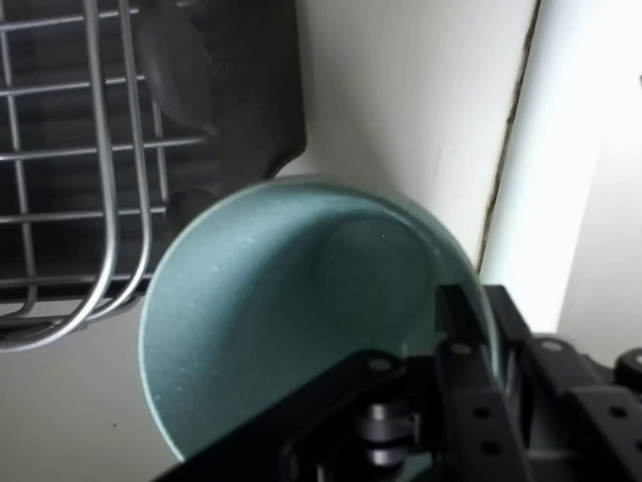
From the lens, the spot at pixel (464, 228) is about 30 cm away.
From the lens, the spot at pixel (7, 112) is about 30 cm away.
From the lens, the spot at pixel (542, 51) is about 28 cm away.
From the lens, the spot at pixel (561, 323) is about 46 cm away.
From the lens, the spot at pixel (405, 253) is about 26 cm away.
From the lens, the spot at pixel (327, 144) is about 31 cm away.
